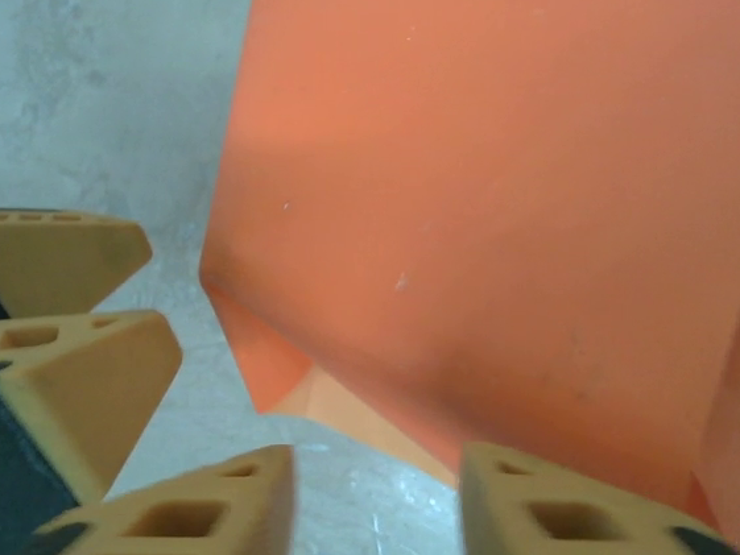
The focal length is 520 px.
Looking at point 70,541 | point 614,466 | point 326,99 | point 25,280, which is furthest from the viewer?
point 25,280

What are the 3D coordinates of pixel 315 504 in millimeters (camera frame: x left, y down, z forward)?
(24, 99, 225)

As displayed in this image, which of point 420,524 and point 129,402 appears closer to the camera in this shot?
point 129,402

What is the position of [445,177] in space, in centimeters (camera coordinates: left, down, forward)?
(-1.7, -2.2, 11.4)

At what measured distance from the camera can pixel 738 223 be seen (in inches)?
3.32

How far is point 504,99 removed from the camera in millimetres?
109

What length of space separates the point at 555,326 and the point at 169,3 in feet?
0.955

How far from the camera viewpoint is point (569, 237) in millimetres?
98

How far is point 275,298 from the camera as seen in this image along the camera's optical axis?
0.471ft

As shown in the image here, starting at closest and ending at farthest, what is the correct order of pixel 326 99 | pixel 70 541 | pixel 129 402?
pixel 70 541
pixel 129 402
pixel 326 99

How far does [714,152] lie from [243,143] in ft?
0.388

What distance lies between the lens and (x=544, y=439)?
94mm

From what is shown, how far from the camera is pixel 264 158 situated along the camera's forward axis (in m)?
0.147

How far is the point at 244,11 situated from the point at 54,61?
0.179 m

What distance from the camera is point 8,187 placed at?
382 millimetres

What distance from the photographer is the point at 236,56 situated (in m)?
0.260

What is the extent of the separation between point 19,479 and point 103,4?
1.062ft

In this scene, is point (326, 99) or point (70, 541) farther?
point (326, 99)

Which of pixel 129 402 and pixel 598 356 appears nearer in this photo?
pixel 598 356

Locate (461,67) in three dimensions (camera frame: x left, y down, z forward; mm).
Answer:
(-20, -47, 115)

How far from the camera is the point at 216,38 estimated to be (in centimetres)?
26.8

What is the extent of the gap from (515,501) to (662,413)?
0.104 ft

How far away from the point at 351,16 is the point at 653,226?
0.091 meters
